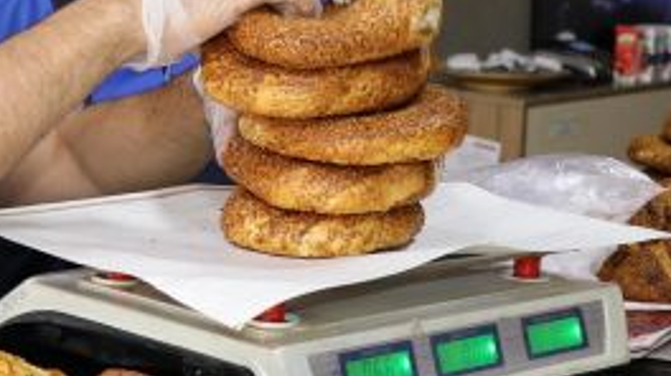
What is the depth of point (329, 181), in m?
1.46
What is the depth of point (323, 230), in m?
1.46
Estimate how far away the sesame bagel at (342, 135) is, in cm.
147.7
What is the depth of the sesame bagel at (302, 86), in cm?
150.0
